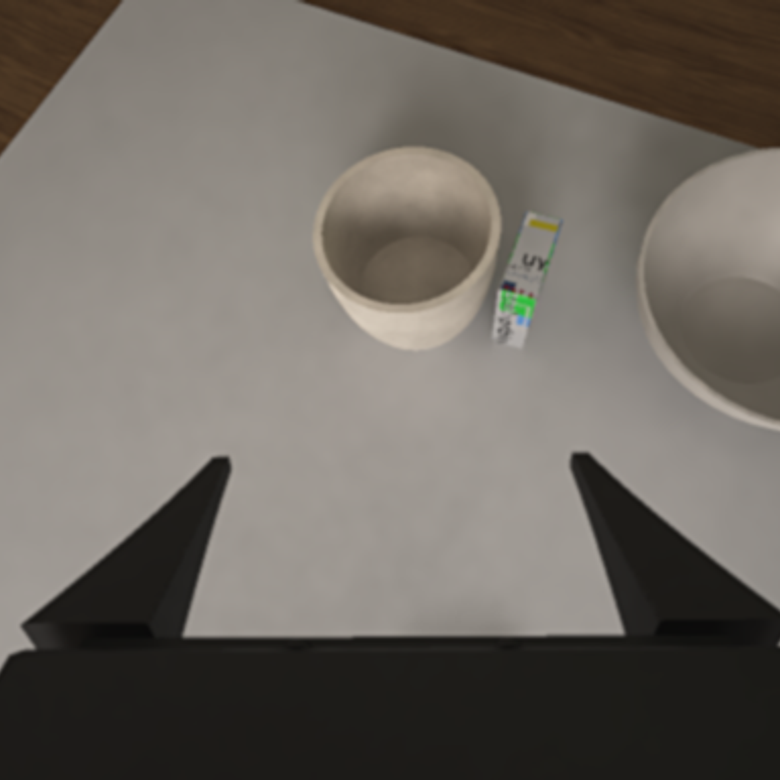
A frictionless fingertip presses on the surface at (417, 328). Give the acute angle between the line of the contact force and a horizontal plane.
around 3°
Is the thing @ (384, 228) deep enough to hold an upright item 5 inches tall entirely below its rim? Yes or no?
no
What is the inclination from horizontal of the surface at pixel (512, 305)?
around 89°
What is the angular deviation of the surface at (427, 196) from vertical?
around 5°
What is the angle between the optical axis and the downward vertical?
around 18°
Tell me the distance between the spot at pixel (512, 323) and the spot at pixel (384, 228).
around 4 inches
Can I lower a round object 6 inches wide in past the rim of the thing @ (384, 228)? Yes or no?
no
